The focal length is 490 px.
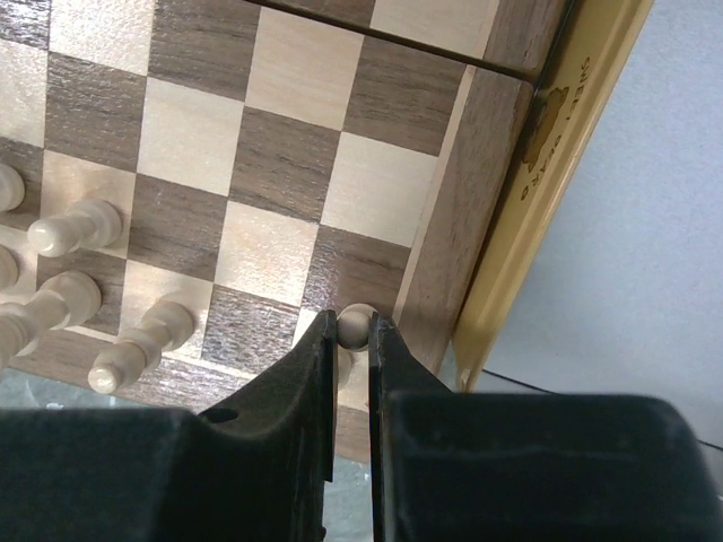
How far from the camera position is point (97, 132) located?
15.6cm

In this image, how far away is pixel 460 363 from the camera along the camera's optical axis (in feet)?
0.493

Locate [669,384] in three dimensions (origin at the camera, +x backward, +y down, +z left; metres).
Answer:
(-0.187, 0.044, -0.121)

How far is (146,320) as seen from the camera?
0.162 meters

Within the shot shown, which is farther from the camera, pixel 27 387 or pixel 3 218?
pixel 27 387

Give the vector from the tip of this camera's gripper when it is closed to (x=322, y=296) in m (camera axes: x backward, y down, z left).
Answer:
(-0.016, -0.009, 0.012)

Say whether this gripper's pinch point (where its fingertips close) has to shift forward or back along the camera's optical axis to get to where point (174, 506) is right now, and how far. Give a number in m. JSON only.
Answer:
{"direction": "back", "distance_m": 0.111}

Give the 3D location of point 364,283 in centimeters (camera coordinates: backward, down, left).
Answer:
(-16.3, 0.4, -0.1)

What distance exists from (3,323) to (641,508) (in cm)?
15.7

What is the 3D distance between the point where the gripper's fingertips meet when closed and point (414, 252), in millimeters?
31

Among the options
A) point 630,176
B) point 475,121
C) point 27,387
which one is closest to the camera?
point 475,121

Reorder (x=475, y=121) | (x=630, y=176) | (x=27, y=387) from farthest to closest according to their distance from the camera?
(x=27, y=387) > (x=630, y=176) > (x=475, y=121)

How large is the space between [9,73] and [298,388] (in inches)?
5.62

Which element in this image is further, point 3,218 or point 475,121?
point 3,218

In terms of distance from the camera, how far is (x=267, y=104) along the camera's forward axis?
0.490 feet

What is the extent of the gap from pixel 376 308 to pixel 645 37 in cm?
12.4

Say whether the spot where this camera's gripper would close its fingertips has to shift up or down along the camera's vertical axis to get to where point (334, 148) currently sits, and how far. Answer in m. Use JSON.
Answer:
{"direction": "up", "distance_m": 0.056}

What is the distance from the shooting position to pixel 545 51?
13.8 centimetres

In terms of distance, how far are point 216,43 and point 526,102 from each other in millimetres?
94

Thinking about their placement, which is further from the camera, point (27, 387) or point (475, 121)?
point (27, 387)

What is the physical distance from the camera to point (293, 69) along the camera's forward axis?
146 millimetres

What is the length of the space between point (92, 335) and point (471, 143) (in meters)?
0.147

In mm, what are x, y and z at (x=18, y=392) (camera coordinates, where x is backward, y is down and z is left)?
(-218, 53, 150)

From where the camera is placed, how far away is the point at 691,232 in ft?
0.555

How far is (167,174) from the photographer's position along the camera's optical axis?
15.8 cm

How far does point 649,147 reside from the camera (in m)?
0.162

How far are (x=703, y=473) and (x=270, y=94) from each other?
14.4cm
